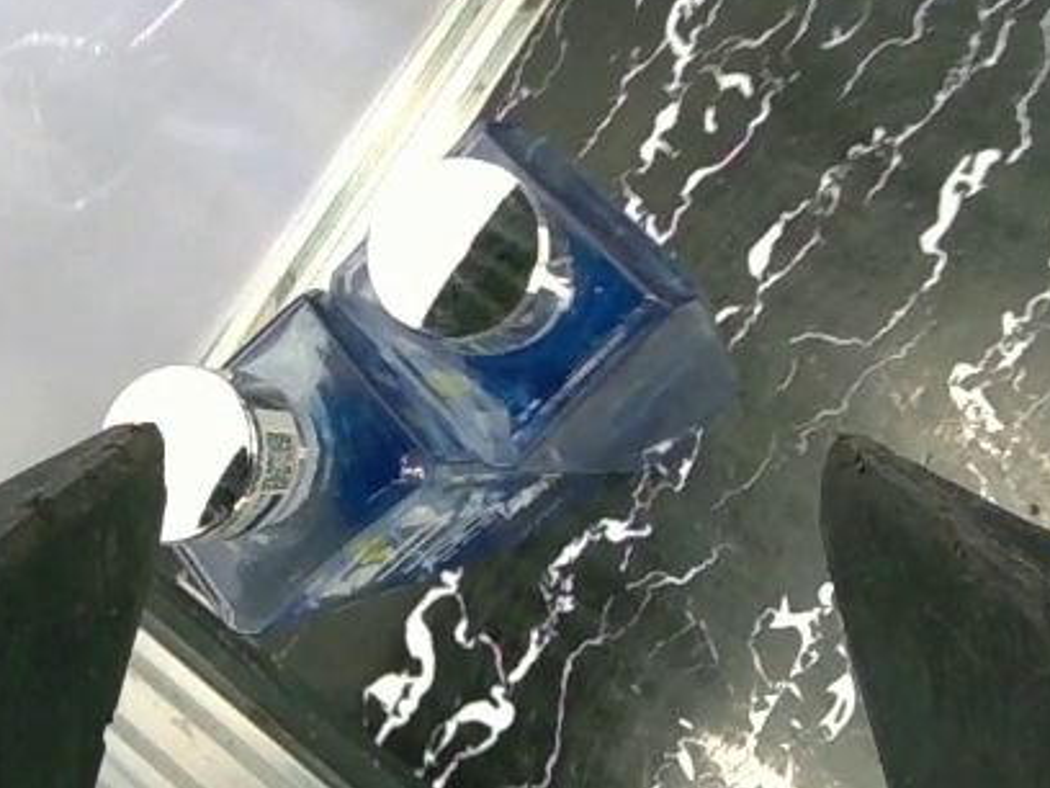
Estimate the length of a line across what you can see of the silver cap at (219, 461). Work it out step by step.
True size: about 3.4 cm
Edges: (172, 366), (253, 527)
Size in pixels = sqrt((253 - 172)^2 + (527 - 366)^2) = 180 px
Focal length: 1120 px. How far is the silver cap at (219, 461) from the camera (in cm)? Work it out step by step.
Distance = focal length * true size / size in pixels = 1120 * 3.4 / 180 = 21.2 cm
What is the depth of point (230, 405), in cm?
20.8
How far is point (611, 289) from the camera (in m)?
0.217
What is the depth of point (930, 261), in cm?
47.6
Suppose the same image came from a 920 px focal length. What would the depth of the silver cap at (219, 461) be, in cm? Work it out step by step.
Distance = focal length * true size / size in pixels = 920 * 3.4 / 180 = 17.4 cm
